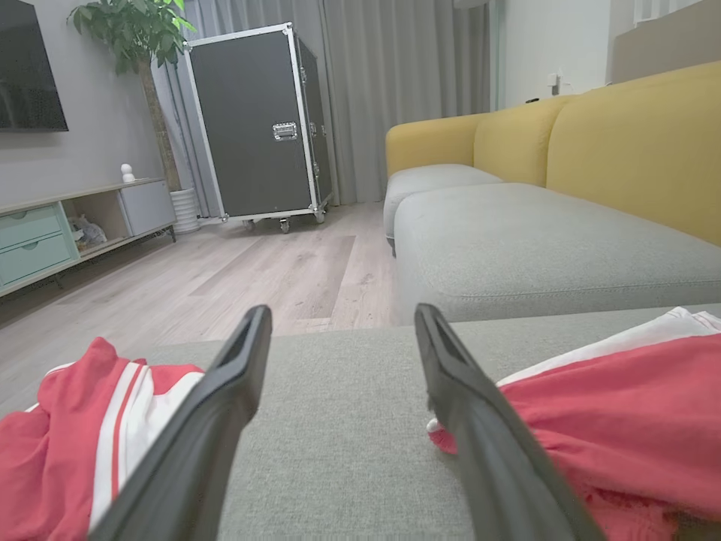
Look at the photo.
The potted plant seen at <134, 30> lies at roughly 2.49 meters from the camera.
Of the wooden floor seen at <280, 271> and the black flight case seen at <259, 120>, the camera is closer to the wooden floor.
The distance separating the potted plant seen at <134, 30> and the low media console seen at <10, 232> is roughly 1.80 meters.
